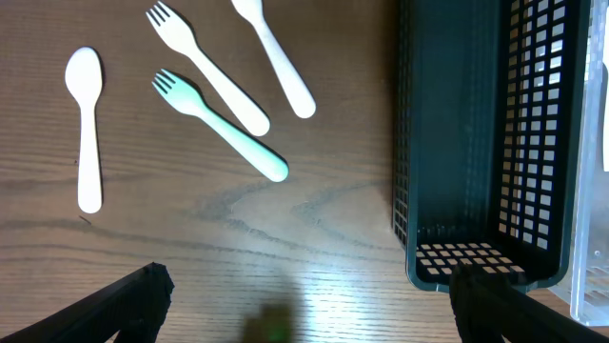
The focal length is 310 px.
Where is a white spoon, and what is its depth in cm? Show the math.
Location: (83, 70)
Edge pixels: (80, 48), (97, 211)
Span in the image = sqrt((97 - 80)**2 + (211 - 48)**2) = 164 px
Physical span ~ 15.9 cm
Distance from the camera = focal length * physical span / span in the image = 310 * 15.9 / 164 = 30.1 cm
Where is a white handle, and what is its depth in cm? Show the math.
Location: (244, 108)
Edge pixels: (189, 54), (266, 132)
Span in the image = sqrt((266 - 189)**2 + (132 - 54)**2) = 110 px
Physical span ~ 10.5 cm
Distance from the camera = focal length * physical span / span in the image = 310 * 10.5 / 110 = 29.6 cm
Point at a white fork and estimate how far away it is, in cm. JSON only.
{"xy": [174, 31], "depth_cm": 29.0}
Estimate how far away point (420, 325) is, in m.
0.33
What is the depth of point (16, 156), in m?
0.30
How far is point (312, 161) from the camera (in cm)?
31.2
